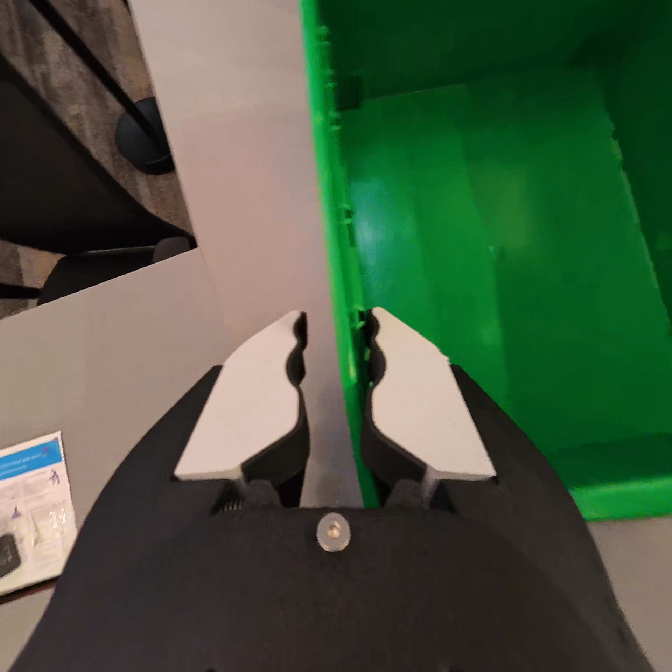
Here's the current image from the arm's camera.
Prompt: depth of point 400,358
Round it. Reply in plain English.
Response: Point 400,358 sits about 9 cm away.

Prompt: Of point 49,68 and point 235,287, is the latter farther from the camera?
Response: nope

Prompt: Depth reading at point 569,508? Round it. Reply in plain English.
Response: I'd say 6 cm.

Prompt: Would you say point 483,167 is behind point 537,646, depth-wise, from the camera's view?
Response: yep

Prompt: What is the Euclidean distance between point 49,68 and point 483,167? Round it. Reply in plain English.
Response: About 263 cm apart.

